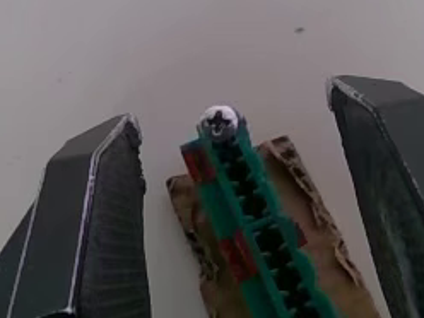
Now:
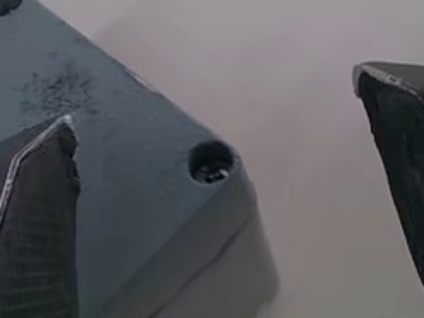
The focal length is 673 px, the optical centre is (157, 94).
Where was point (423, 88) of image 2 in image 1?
on the gripper
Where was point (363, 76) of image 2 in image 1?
on the gripper
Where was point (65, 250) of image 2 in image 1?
on the gripper
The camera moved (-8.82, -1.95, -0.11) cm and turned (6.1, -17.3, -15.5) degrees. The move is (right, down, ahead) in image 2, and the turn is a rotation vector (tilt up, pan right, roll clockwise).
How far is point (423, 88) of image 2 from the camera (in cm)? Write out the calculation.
In image 1: it moves with the camera, so can't triangulate
Estimated depth: about 7.9 cm
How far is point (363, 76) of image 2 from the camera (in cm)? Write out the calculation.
In image 1: it moves with the camera, so can't triangulate
Estimated depth: about 9.8 cm
